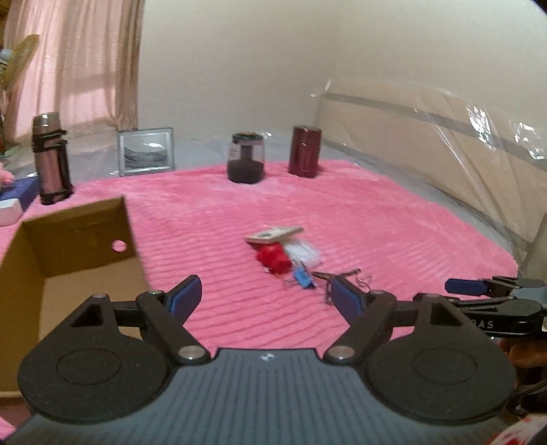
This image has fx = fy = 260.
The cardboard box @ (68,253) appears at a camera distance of 35.4 cm.
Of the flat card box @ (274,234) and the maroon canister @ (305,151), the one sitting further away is the maroon canister.
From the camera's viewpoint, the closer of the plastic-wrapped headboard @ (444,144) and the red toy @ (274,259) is the red toy.
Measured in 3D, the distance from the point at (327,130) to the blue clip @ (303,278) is 150.5 cm.
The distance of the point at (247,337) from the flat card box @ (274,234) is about 20.8 cm.
